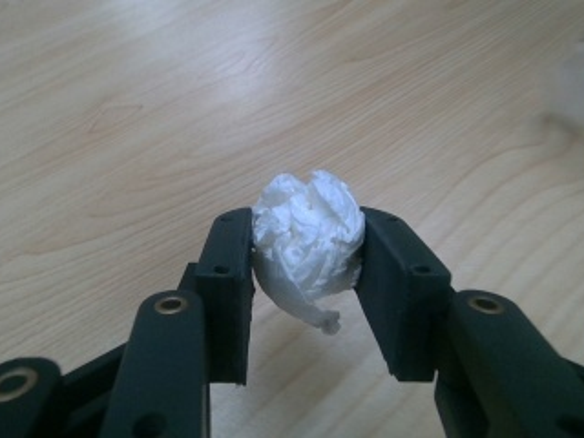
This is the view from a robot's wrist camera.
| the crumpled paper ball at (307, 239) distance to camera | 9.1 cm |
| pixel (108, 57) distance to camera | 24.4 cm |
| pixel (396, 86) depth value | 23.0 cm |
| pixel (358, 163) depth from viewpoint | 19.7 cm |
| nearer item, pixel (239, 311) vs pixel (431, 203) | pixel (239, 311) |
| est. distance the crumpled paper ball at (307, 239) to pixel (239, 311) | 2.5 cm |
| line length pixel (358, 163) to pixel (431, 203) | 3.9 cm |
